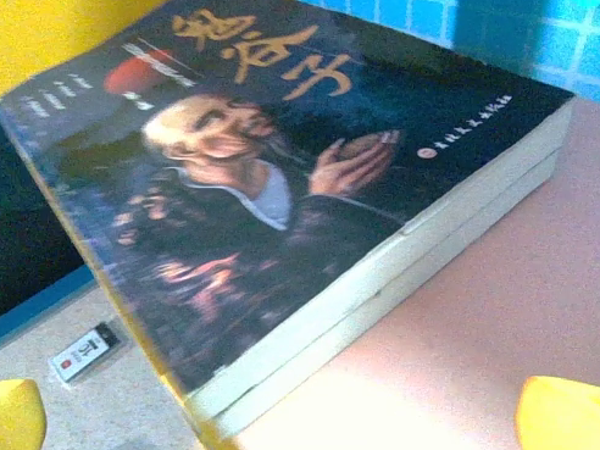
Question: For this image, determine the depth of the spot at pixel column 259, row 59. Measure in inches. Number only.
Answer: 8.1

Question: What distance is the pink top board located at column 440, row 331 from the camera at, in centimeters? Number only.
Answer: 13.8

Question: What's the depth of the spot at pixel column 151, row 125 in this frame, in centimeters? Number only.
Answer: 18.4

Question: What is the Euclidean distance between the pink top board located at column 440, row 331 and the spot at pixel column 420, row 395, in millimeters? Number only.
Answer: 21

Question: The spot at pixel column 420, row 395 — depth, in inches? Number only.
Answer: 4.9

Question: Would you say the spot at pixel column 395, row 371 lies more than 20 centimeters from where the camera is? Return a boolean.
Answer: false

